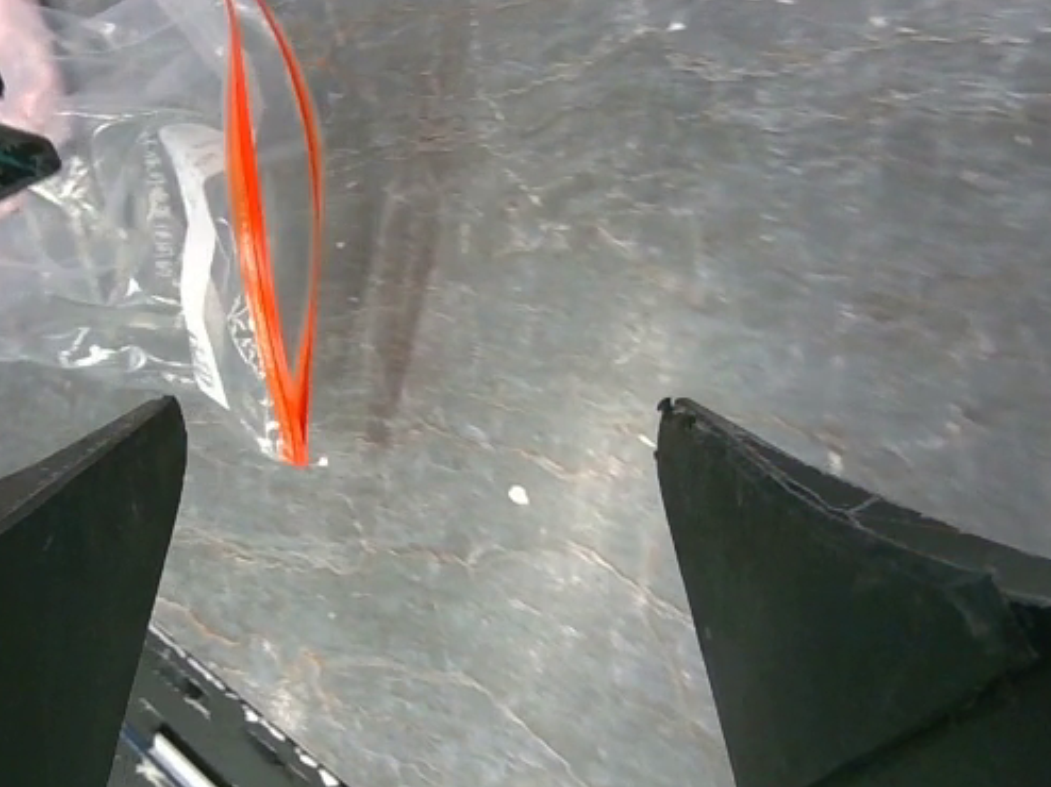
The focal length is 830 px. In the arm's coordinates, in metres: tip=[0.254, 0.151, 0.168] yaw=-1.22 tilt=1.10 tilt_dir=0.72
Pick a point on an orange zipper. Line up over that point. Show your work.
Orange zipper: pixel (288, 388)
Where the gripper would land: (692, 403)
Gap right in the picture ≈ -0.139 m
Gap up in the picture ≈ 0.005 m
Picture right, in the arm's axes = (cos(yaw), sin(yaw)) = (cos(-1.22), sin(-1.22)) = (0.344, -0.939)
Picture up, in the arm's axes = (-sin(yaw), cos(yaw)) = (0.939, 0.344)
Move = gap right · picture right + gap up · picture up = -0.139 · (0.344, -0.939) + 0.005 · (0.939, 0.344) = (-0.043, 0.132) m
New position = tip + move = (0.254, 0.151) + (-0.043, 0.132) = (0.211, 0.283) m
Distance to move = √((-0.043)² + 0.132²) = 0.139 m
Already lined up (within 0.02 m)? 0.139 ≥ 0.02, so no
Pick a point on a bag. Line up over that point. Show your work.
Bag: pixel (175, 77)
Where the gripper would land: (692, 403)
Gap right in the picture ≈ -0.268 m
Gap up in the picture ≈ 0.170 m
Picture right, in the arm's axes = (cos(yaw), sin(yaw)) = (cos(-1.22), sin(-1.22)) = (0.344, -0.939)
Picture up, in the arm's axes = (-sin(yaw), cos(yaw)) = (0.939, 0.344)
Move = gap right · picture right + gap up · picture up = -0.268 · (0.344, -0.939) + 0.170 · (0.939, 0.344) = (0.067, 0.310) m
New position = tip + move = (0.254, 0.151) + (0.067, 0.310) = (0.321, 0.461) m
Distance to move = √(0.067² + 0.310²) = 0.317 m
Already lined up (within 0.02 m)? 0.317 ≥ 0.02, so no
